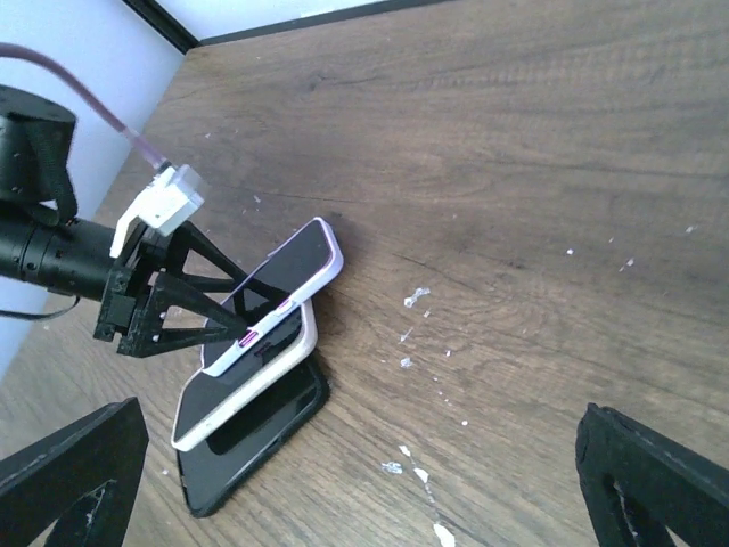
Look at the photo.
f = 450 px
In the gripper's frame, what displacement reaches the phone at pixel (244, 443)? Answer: Left by 0.094 m, down by 0.190 m, forward by 0.178 m
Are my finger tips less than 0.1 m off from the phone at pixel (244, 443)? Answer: No
